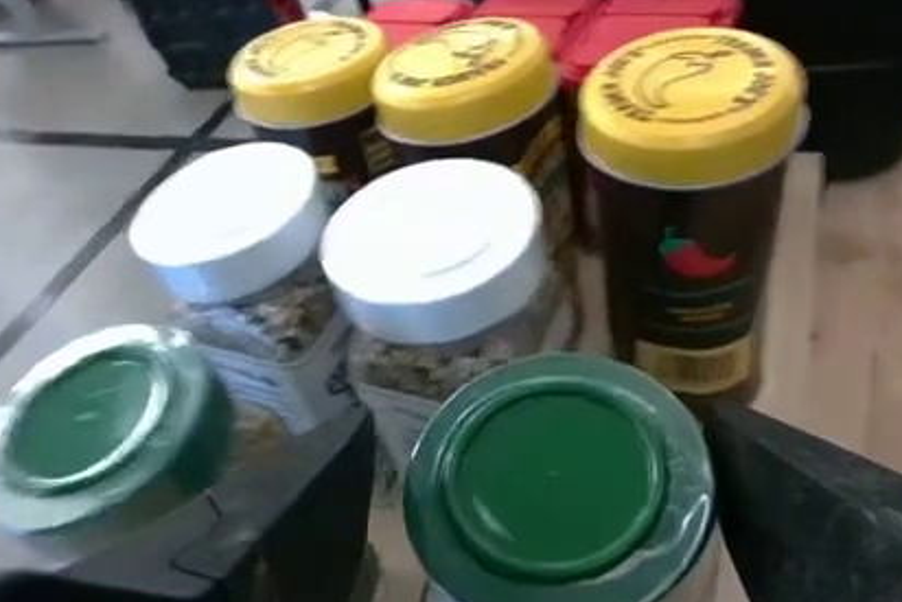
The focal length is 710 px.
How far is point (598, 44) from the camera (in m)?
0.236
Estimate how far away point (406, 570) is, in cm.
21.6
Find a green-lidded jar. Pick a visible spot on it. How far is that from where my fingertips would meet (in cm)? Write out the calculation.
Where the fingertips would meet: pixel (543, 433), depth ≈ 11.0 cm
Green-lidded jar: pixel (557, 491), depth ≈ 9.3 cm
Ahead = object depth − fingertip depth = 9.3 − 11.0 = -1.7 cm
Right of the fingertips ≈ 0.0 cm
Down from the fingertips ≈ 0.5 cm
Distance = √(ahead² + right² + down²) = √((-1.7)² + 0.0² + 0.5²) = 1.8 cm
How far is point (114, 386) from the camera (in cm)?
13.1
